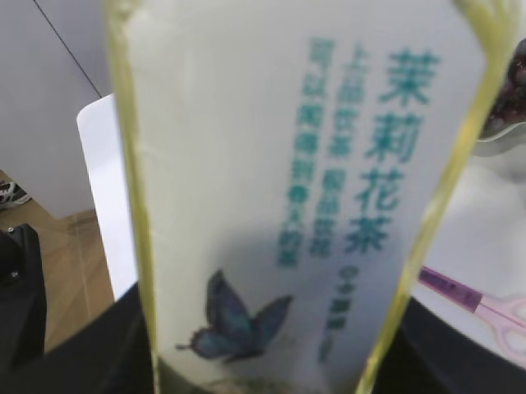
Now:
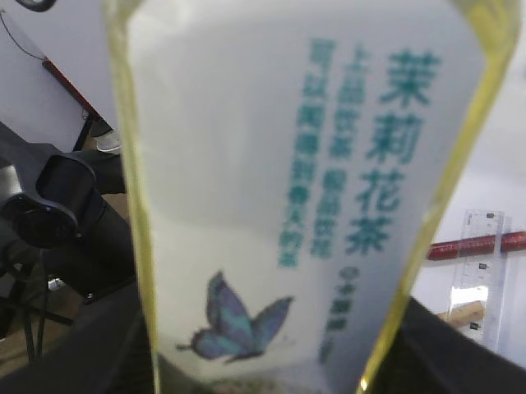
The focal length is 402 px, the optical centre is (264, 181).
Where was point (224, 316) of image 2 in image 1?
moved
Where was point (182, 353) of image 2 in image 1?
moved
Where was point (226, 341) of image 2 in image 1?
moved
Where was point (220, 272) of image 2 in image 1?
moved
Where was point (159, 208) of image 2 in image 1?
moved
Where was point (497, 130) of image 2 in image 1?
hidden
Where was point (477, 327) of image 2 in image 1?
hidden
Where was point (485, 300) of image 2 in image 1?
hidden
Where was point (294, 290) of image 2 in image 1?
moved
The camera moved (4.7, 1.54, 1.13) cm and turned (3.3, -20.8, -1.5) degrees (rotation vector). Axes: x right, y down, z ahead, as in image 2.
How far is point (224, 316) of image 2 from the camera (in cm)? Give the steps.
Match in image 1: it moved, so can't triangulate
Depth ≈ 6.4 cm
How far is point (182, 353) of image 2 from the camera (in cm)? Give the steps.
Match in image 1: it moved, so can't triangulate
Depth ≈ 7.2 cm
